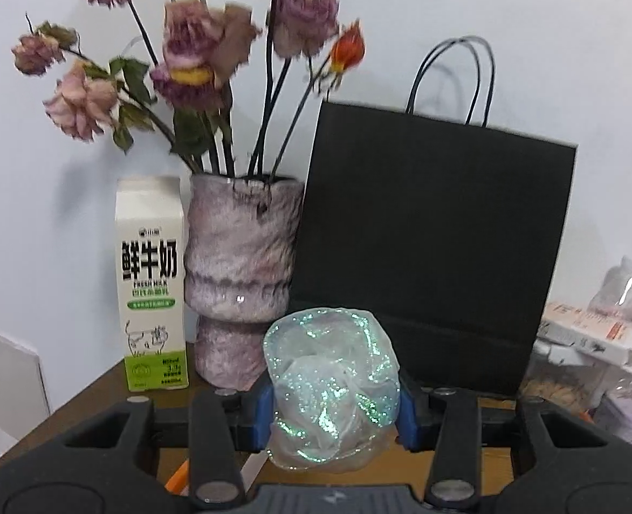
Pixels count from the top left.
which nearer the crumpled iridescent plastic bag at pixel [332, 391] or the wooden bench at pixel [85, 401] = the crumpled iridescent plastic bag
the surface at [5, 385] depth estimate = 72.4 cm
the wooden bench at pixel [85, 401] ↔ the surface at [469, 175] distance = 45.8 cm
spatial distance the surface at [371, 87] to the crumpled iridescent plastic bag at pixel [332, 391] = 41.2 cm
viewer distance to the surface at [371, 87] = 44.9 cm
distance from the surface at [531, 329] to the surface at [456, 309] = 8.0 cm
